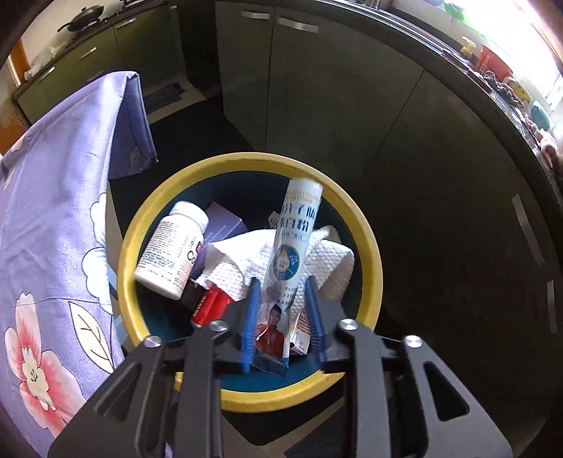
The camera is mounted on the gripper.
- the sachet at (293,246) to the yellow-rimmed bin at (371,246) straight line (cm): 11.4
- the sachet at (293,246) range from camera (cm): 12.2
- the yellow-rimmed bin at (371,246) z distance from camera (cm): 20.1
